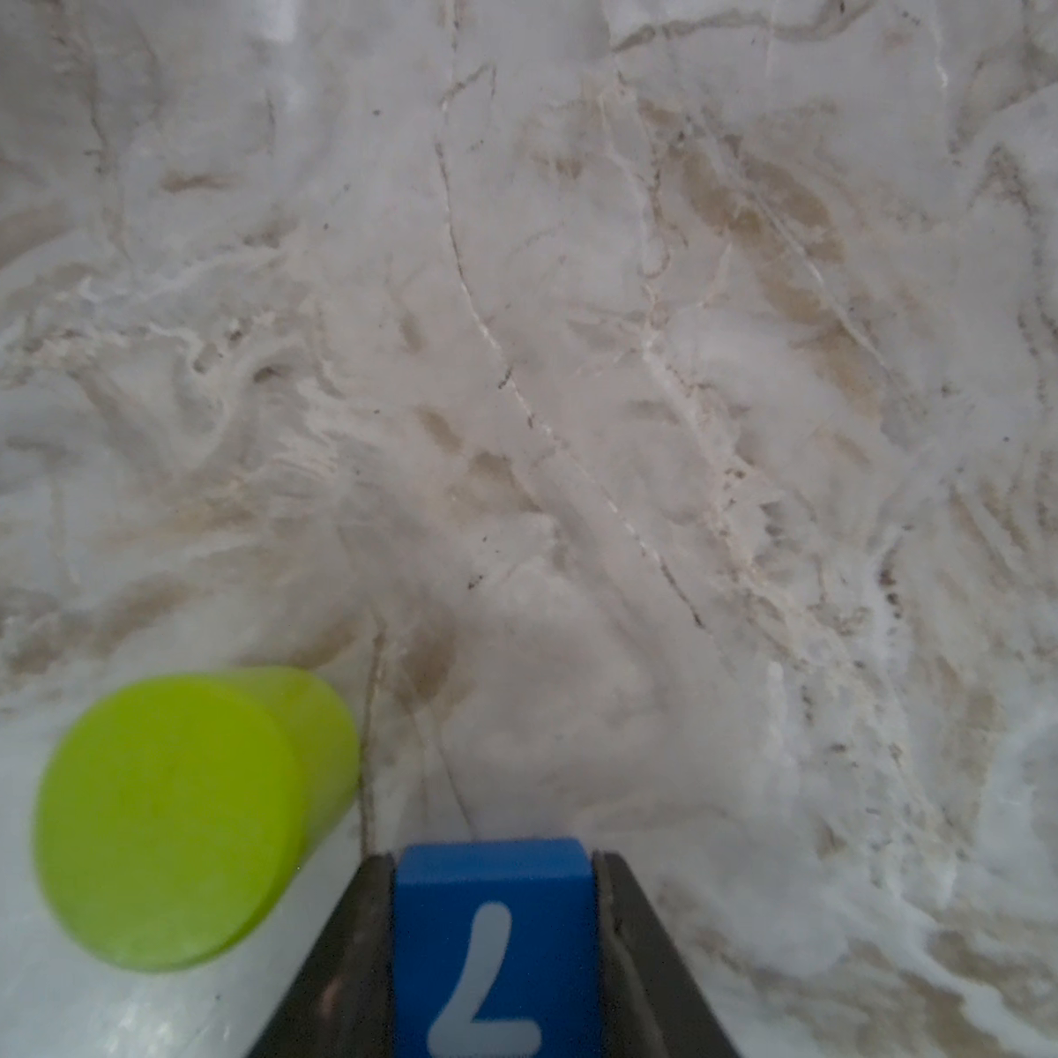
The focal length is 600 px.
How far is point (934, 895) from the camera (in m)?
0.104
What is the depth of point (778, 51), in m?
0.124
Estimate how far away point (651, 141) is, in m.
0.120
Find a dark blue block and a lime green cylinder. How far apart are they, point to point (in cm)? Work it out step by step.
Dark blue block: at (495, 953), depth ≈ 8.3 cm
Lime green cylinder: at (189, 816), depth ≈ 6.7 cm
Difference across the image ≈ 4.2 cm
Depth difference = 8.3 − 6.7 = 1.6 cm
Straight-line distance = √(difference across the image² + depth difference²) = √(4.2² + 1.6²) = 4.5 cm
